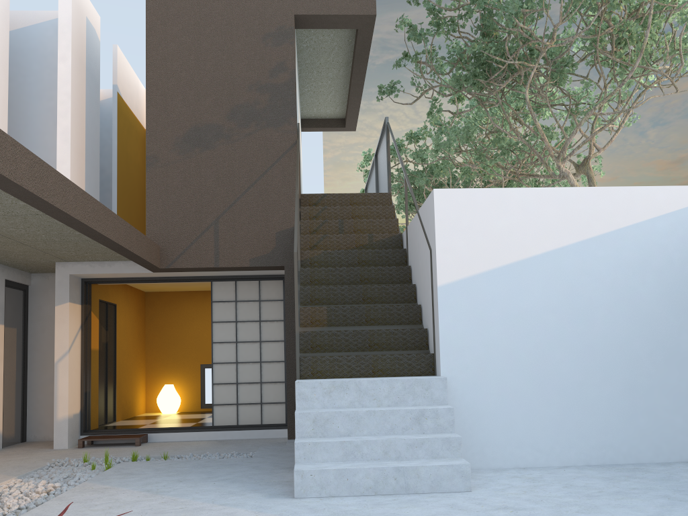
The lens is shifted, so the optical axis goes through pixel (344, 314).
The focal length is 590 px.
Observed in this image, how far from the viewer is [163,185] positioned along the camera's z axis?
6.85m

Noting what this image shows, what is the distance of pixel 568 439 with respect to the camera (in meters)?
4.70

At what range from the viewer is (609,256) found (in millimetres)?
4835

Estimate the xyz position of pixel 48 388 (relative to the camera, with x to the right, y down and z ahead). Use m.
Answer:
(-3.84, 0.97, 7.70)

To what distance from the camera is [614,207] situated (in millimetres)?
4869

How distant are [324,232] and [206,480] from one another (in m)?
3.17

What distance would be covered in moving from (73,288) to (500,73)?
5.72 m

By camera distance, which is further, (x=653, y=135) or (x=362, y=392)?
(x=653, y=135)

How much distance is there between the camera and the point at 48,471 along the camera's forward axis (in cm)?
553

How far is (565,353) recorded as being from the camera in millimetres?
4752

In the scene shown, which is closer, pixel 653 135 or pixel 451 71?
pixel 451 71

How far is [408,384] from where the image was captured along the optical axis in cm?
451

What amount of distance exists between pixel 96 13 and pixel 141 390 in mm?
5645

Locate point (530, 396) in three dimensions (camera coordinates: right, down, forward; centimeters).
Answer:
(148, 65, 471)

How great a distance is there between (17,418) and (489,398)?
5.98m

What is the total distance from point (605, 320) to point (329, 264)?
269 cm

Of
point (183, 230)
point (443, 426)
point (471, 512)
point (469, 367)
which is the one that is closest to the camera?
point (471, 512)

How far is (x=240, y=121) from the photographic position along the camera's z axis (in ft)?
22.8

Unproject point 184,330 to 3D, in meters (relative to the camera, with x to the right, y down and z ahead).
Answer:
(-2.74, 0.29, 10.17)

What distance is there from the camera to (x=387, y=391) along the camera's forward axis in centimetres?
450

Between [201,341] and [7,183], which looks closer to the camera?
[7,183]

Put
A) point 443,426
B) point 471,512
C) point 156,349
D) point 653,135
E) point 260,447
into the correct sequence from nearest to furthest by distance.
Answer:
1. point 471,512
2. point 443,426
3. point 260,447
4. point 156,349
5. point 653,135

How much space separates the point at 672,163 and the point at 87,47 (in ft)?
50.8
